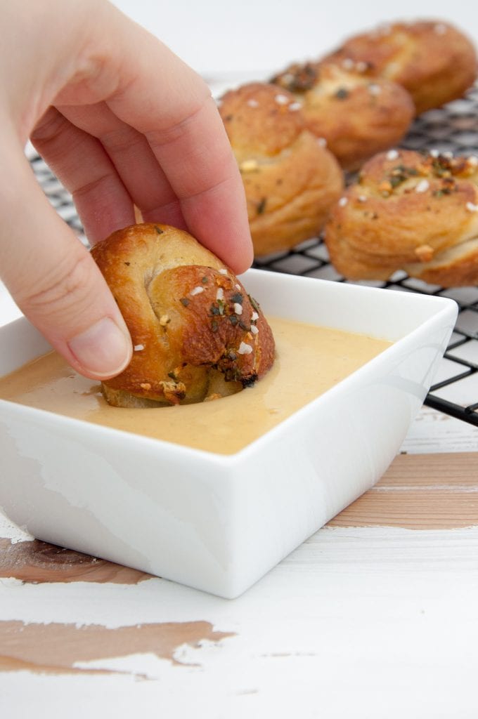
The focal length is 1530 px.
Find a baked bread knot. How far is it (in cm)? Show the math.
Location: (181, 319)
Edge pixels: (127, 227), (224, 395)
Size in pixels = sqrt((224 - 127)**2 + (395 - 227)**2) = 194 px
Physical size ~ 5.0 cm
Distance from the camera = focal length * physical size / size in pixels = 1530 * 5.0 / 194 = 39.4 cm
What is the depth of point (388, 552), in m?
0.388
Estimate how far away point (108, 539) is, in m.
0.379
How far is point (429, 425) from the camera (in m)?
0.455
